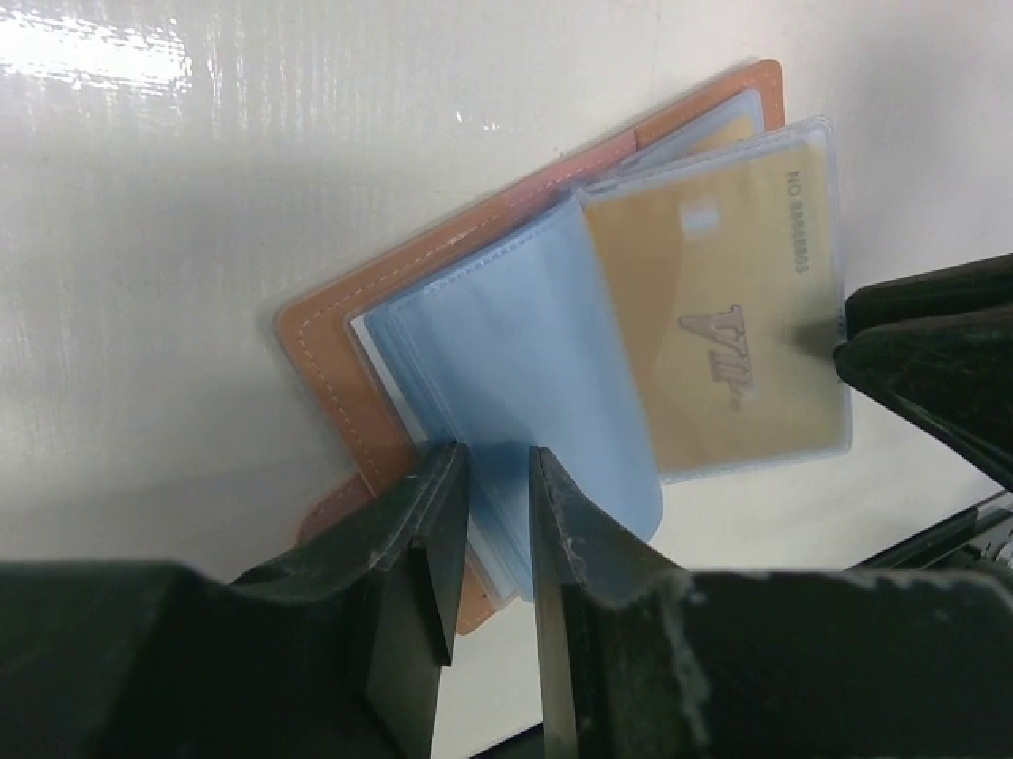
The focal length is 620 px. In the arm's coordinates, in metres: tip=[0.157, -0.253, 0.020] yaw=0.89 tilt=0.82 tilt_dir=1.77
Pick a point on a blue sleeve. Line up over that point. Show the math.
Blue sleeve: at (507, 348)
Spot straight below the gripper: (486, 448)
Gap right in the picture ≈ 0.005 m
Gap up in the picture ≈ 0.025 m
Picture right, in the arm's axes = (cos(yaw), sin(yaw)) = (cos(0.89), sin(0.89)) = (0.629, 0.777)
Picture up, in the arm's axes = (-sin(yaw), cos(yaw)) = (-0.777, 0.629)
Move = gap right × picture right + gap up × picture up = 0.005 × (0.629, 0.777) + 0.025 × (-0.777, 0.629) = (-0.016, 0.020) m
New position = tip + move = (0.157, -0.253) + (-0.016, 0.020) = (0.141, -0.233) m
Distance to move = √((-0.016)² + 0.020²) = 0.026 m
Lined up before moving (within 0.02 m)? 0.026 ≥ 0.02, so no
